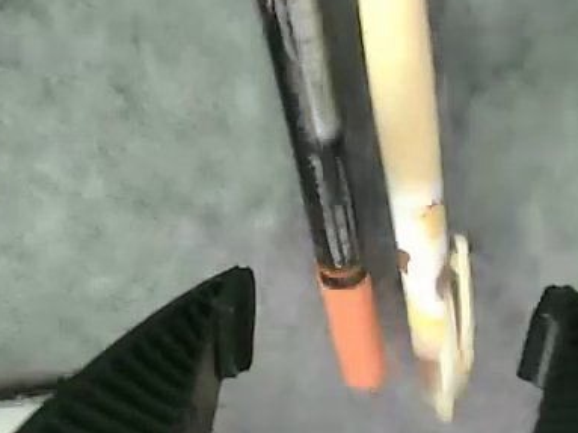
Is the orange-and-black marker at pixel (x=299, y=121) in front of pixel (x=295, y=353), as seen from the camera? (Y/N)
Y

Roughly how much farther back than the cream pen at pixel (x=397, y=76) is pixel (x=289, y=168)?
0.036 meters

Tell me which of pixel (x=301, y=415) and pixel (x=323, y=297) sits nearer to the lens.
pixel (x=323, y=297)

